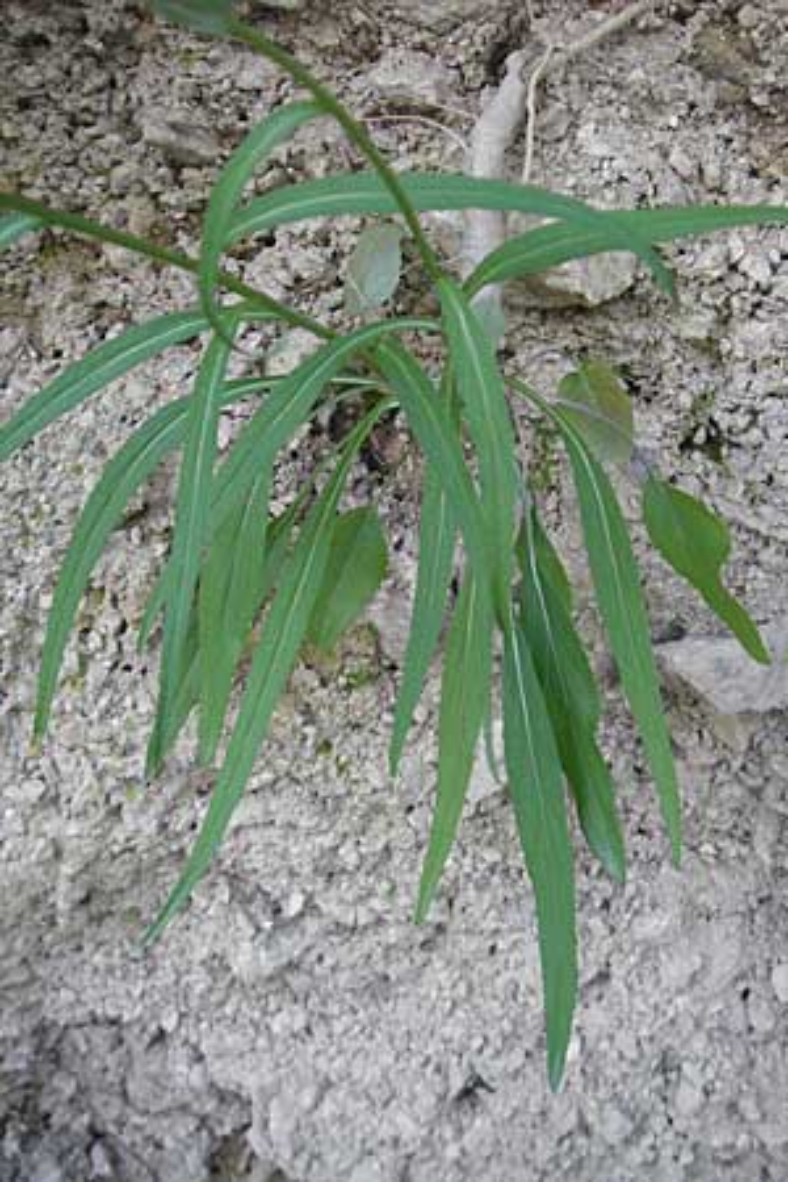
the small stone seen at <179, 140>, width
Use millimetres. 12 millimetres
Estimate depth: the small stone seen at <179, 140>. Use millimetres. 529 millimetres
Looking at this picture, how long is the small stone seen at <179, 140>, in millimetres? 22 millimetres
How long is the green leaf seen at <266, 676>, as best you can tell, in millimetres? 130 millimetres
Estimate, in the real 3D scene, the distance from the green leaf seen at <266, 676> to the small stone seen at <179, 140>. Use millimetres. 164 millimetres
